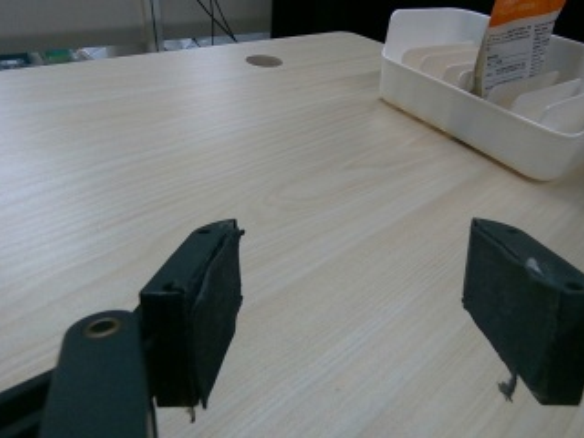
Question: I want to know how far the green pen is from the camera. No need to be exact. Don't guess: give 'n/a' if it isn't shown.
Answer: n/a

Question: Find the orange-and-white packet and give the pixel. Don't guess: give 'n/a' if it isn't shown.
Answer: (521, 42)

